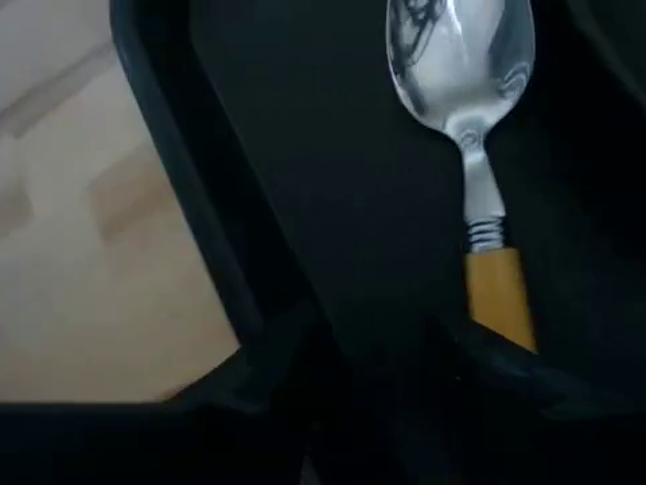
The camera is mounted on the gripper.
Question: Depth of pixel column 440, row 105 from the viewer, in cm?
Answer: 13.4 centimetres

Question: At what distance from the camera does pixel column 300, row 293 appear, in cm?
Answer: 14.1 centimetres

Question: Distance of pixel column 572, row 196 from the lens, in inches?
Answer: 4.9 inches

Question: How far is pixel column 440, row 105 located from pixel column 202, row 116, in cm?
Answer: 8.4 centimetres

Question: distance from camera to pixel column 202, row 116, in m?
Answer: 0.159 metres

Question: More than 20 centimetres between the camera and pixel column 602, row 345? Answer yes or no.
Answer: No

